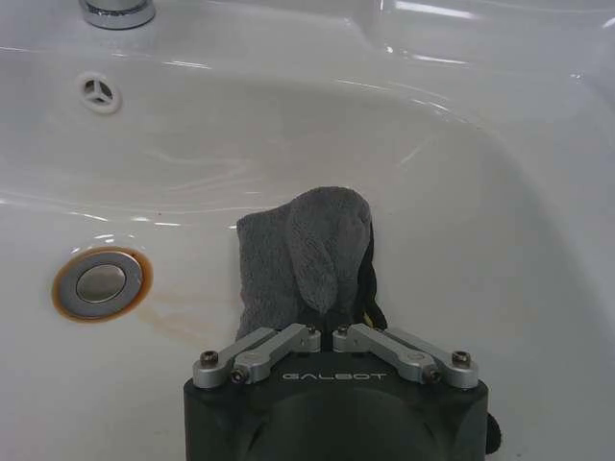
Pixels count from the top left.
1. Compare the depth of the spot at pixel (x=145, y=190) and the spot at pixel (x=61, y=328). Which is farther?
spot at pixel (x=145, y=190)
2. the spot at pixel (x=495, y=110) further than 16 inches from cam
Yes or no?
no
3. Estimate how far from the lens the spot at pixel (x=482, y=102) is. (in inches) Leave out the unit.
10
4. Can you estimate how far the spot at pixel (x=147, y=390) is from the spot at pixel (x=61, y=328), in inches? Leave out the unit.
3
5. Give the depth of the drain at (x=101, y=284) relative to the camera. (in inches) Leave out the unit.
11
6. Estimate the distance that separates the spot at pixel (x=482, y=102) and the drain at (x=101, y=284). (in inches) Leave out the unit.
11
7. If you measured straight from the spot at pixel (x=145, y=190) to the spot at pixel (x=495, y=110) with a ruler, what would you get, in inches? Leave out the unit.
10
